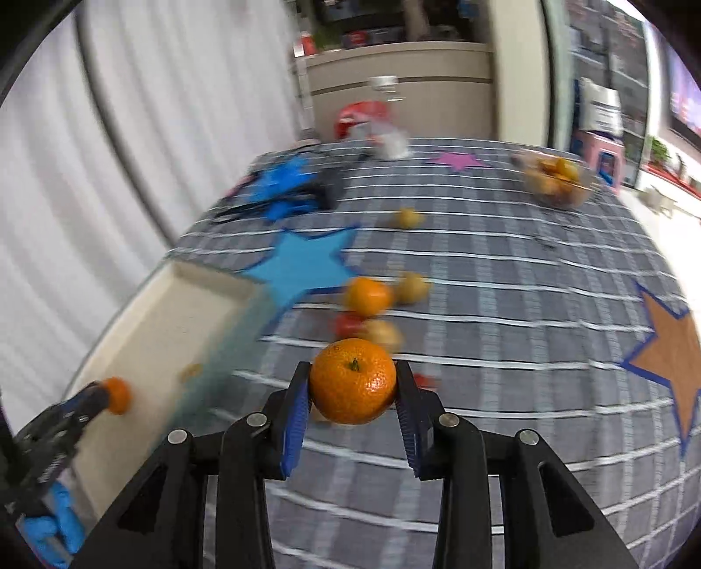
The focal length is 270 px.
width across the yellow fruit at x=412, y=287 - 25mm.
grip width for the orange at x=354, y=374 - 33mm.
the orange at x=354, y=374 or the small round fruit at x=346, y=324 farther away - The small round fruit.
